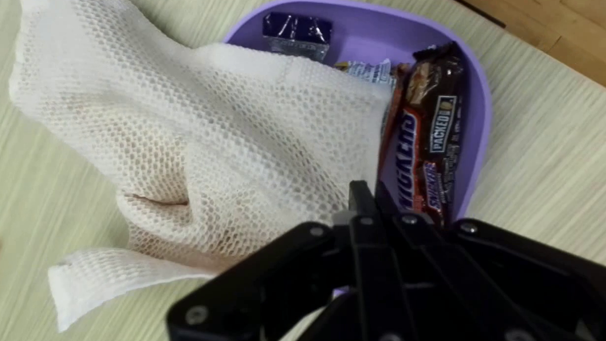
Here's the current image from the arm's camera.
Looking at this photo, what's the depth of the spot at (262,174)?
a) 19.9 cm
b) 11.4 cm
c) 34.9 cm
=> a
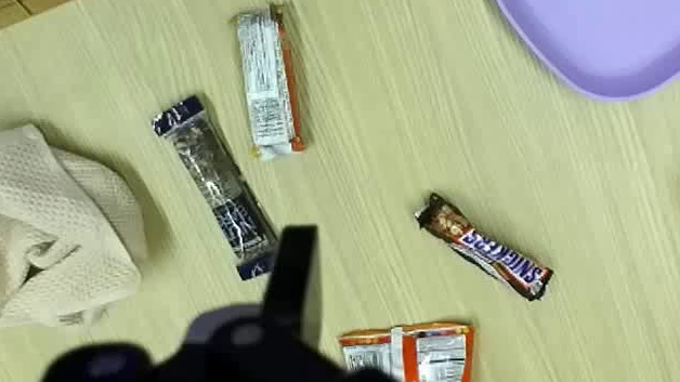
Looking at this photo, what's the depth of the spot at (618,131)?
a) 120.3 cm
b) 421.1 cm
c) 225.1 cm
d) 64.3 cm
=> d
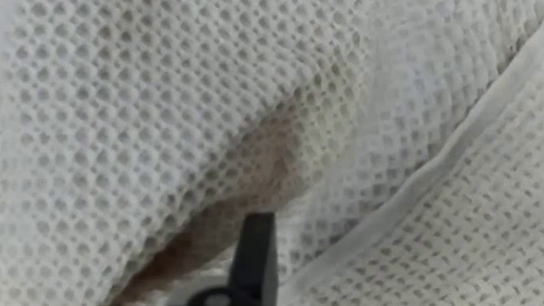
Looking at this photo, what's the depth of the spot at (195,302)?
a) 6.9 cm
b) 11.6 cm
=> b
